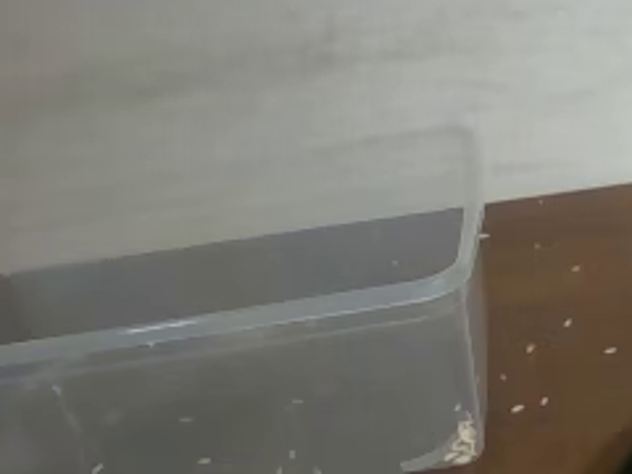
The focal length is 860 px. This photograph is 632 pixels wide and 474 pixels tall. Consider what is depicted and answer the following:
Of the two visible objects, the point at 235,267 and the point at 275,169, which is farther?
the point at 275,169

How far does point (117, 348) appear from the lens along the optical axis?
1.135 feet

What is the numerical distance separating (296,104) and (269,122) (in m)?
0.024

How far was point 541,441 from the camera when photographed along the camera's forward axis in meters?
0.365

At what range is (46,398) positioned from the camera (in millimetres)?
368

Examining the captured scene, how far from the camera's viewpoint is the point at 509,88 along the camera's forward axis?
581 mm

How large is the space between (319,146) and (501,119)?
130 millimetres

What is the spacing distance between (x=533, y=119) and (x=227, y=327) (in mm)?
335

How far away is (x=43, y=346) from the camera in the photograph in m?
0.358

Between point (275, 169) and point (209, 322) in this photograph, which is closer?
point (209, 322)

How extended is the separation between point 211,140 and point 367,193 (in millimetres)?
116

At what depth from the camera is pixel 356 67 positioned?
0.597 meters

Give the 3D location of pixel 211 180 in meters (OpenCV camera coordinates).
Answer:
(-0.072, -0.040, 0.656)

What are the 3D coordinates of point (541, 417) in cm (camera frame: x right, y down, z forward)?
(10.4, 8.3, 38.0)

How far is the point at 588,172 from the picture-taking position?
1.951ft

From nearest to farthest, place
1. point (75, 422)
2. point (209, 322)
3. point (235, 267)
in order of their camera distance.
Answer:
1. point (209, 322)
2. point (75, 422)
3. point (235, 267)

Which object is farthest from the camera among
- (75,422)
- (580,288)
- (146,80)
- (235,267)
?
(146,80)

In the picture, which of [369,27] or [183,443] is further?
[369,27]

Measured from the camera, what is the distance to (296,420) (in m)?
0.359

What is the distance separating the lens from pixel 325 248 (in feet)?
1.718

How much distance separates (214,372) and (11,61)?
38.4cm

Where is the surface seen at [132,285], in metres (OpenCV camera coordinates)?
(-0.110, 0.032, 0.561)

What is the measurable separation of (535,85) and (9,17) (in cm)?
35.6
